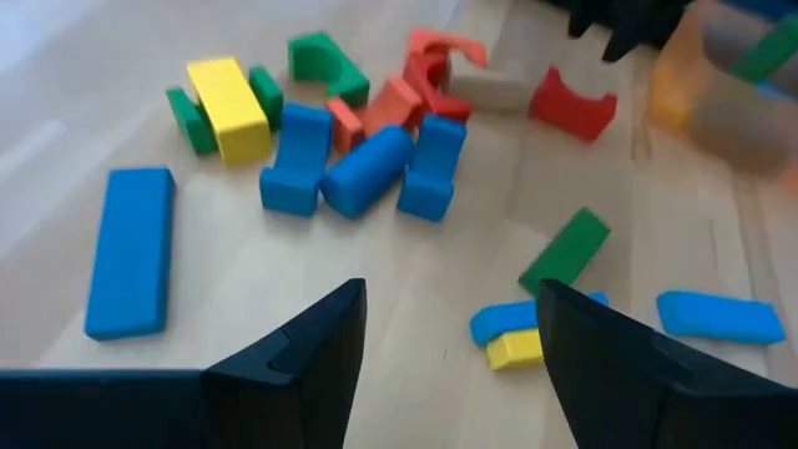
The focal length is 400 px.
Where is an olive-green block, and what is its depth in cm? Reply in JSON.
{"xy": [319, 62], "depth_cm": 28.7}
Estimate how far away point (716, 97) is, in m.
0.32
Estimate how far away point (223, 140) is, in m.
0.23
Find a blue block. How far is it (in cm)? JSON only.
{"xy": [126, 309], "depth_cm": 18.1}
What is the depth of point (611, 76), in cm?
39.0
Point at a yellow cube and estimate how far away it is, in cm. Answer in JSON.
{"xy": [514, 349], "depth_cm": 20.1}
